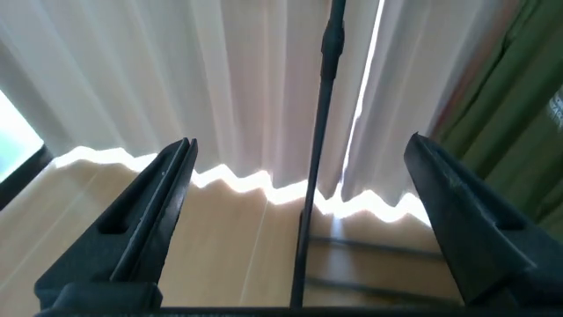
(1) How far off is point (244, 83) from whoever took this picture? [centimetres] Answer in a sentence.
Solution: The z-distance from the camera to point (244, 83) is 82.5 centimetres.
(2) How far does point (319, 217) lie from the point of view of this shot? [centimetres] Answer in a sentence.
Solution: From the viewpoint of this photo, point (319, 217) is 109.8 centimetres away.
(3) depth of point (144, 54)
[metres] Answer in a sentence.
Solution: The distance from the camera to point (144, 54) is 0.821 metres.
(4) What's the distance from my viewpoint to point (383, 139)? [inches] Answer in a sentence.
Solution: In camera coordinates, point (383, 139) has a depth of 33.9 inches.
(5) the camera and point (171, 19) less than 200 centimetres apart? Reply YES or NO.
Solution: YES
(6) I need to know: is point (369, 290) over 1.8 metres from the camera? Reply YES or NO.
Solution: NO
